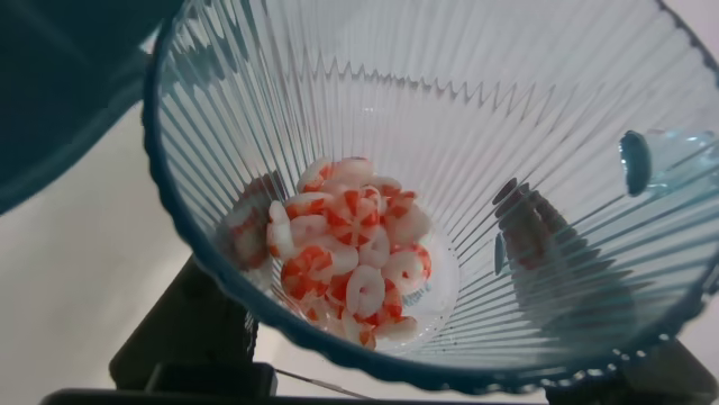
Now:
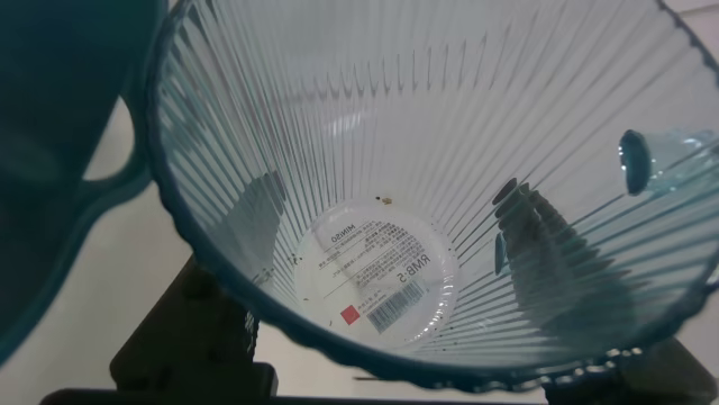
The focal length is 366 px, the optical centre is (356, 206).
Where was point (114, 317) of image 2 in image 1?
[71, 228]
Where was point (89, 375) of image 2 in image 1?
[21, 282]
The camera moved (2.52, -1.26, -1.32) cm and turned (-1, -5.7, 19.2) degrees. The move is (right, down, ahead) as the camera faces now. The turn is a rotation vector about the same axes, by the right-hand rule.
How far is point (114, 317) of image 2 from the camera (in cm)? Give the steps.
Same point in image 1: (71, 228)
Lens distortion: small
With the camera's turn undone = (71, 228) rotated by (1, 5.7, -19.2) degrees = (145, 301)
Disparity in x = 145 - 114 = 31 px
Pixels from centre = 145 - 356 = -211 px
Depth = (focal length * move right - pixels from centre * move ahead) / disparity = (366 * 2.52 - (-211) * (-1.32)) / 31 = (922.32 - 278.52) / 31 = 643.8 / 31 = 20.8 cm
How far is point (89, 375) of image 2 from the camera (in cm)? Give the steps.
Same point in image 1: (21, 282)
Lens distortion: small
With the camera's turn undone = (21, 282) rotated by (1, 5.7, -19.2) degrees = (121, 362)
Disparity in x = 121 - 89 = 32 px
Pixels from centre = 121 - 356 = -235 px
Depth = (focal length * move right - pixels from centre * move ahead) / disparity = (366 * 2.52 - (-235) * (-1.32)) / 32 = (922.32 - 310.2) / 32 = 612.12 / 32 = 19.1 cm
